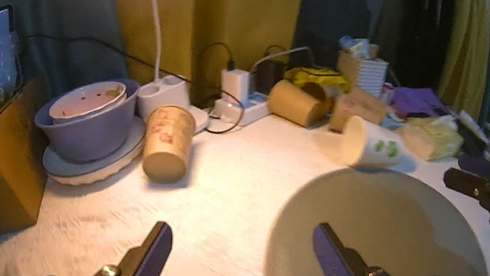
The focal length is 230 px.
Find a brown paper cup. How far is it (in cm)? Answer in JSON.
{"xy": [167, 146], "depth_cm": 24.0}
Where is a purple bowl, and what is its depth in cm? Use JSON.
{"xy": [89, 134], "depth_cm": 23.1}
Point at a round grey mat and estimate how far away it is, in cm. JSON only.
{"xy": [384, 236], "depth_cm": 20.8}
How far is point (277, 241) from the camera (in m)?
0.210
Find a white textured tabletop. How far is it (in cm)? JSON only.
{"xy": [204, 209], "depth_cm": 24.1}
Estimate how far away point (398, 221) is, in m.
0.223
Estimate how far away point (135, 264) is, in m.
0.079
